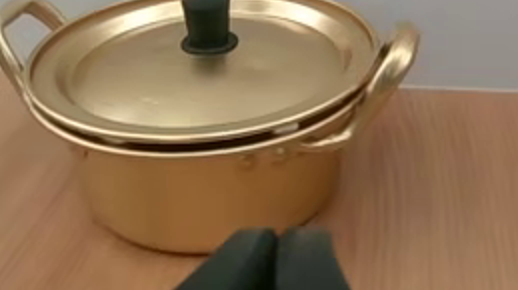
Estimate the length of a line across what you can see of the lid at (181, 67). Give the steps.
Actual span ≈ 16.1 cm
Endpoints: (26, 83), (376, 48)
Span in the image = √((376 − 26)² + (83 − 48)²) = 352 px
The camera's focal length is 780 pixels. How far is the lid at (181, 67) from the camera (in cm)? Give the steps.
Depth = focal length × actual span ÷ span in the image = 780 × 16.1 ÷ 352 = 35.7 cm
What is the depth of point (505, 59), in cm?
49.4
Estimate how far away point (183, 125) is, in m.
0.32
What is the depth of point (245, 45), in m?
0.38
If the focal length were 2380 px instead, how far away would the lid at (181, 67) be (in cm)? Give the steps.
Depth = focal length × actual span ÷ span in the image = 2380 × 16.1 ÷ 352 = 108.9 cm
